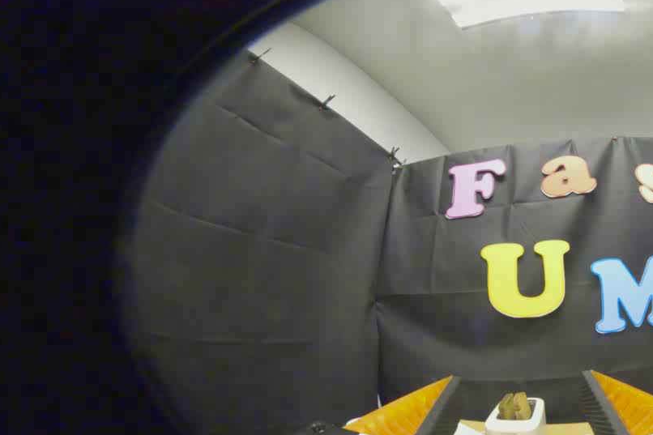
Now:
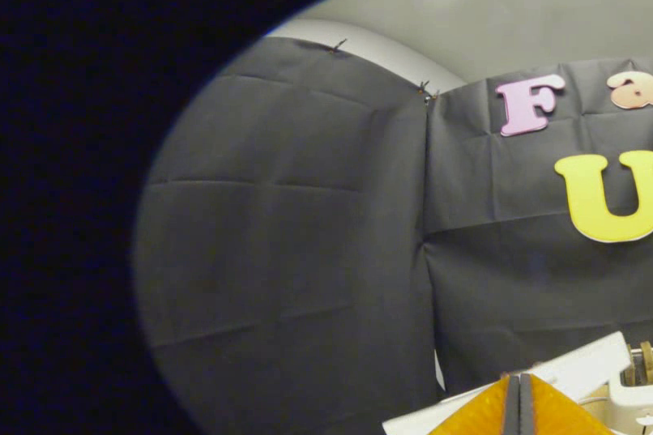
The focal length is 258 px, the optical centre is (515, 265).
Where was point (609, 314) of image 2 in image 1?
[516, 373]
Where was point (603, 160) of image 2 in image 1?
[520, 249]
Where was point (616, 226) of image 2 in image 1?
[524, 305]
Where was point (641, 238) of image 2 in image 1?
[543, 315]
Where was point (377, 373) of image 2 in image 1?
[330, 398]
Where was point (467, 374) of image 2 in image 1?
hidden
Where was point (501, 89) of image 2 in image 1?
[453, 170]
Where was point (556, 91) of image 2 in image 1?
[497, 177]
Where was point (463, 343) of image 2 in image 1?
[399, 385]
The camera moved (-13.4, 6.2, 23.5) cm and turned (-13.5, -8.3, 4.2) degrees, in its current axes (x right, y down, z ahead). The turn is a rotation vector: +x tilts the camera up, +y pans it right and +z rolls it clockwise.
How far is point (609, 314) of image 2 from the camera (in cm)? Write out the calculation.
In image 1: (516, 373)
Lens distortion: too large to triangulate
Depth by eye ≈ 76.7 cm
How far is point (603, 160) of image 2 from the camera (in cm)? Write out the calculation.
In image 1: (520, 249)
Lens distortion: too large to triangulate
Depth by eye ≈ 76.3 cm
